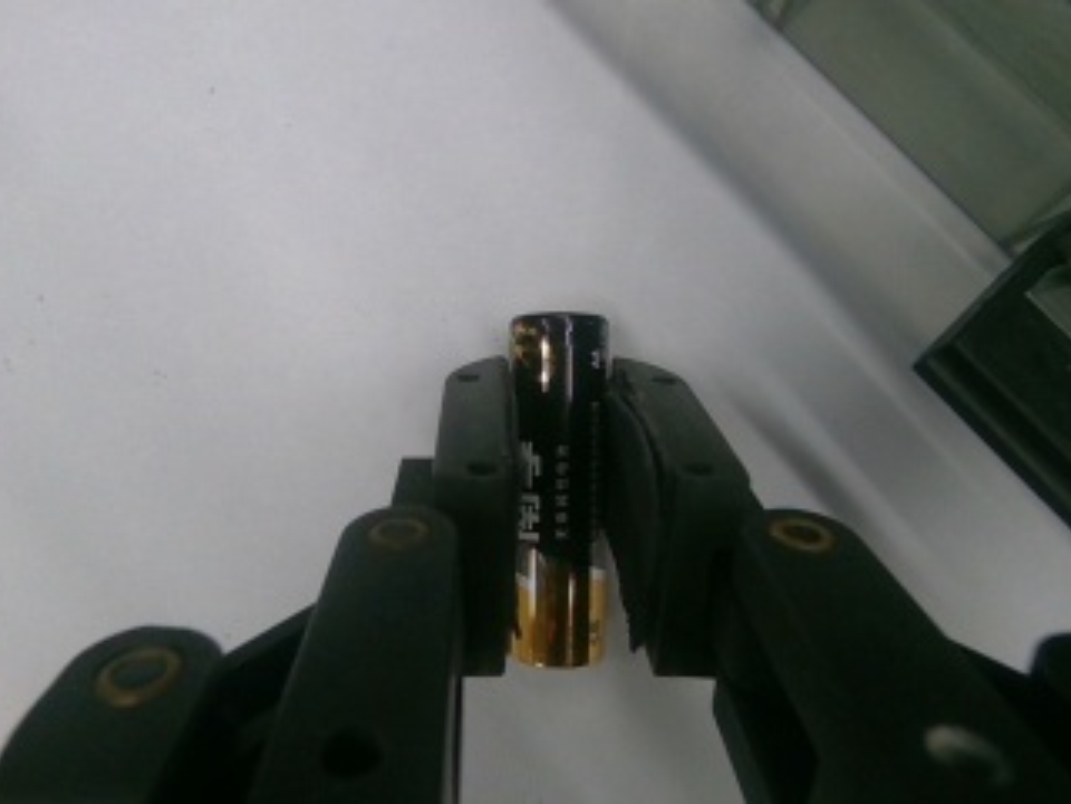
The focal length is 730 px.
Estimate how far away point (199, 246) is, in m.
0.122
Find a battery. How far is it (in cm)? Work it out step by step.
Location: (557, 350)
Edges: (558, 313), (558, 664)
Size in the image = 664 - 313 = 351 px
Real size ≈ 4.6 cm
Distance from the camera = focal length × real size / size in the image = 730 × 4.6 / 351 = 9.6 cm
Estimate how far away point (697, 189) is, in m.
0.111
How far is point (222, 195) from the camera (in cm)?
12.2
